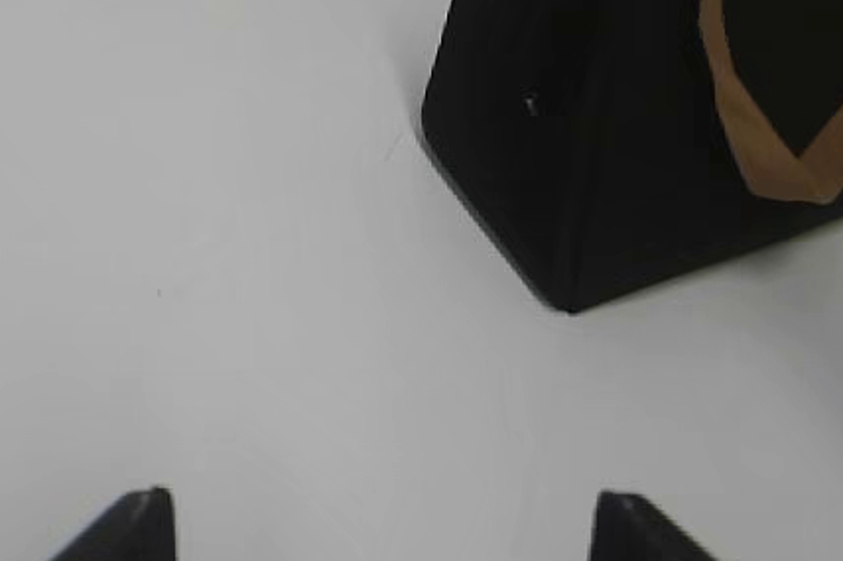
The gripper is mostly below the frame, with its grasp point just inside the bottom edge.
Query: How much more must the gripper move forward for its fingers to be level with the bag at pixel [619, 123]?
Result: 30.7 centimeters
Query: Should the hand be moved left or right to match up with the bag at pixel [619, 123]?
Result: Right
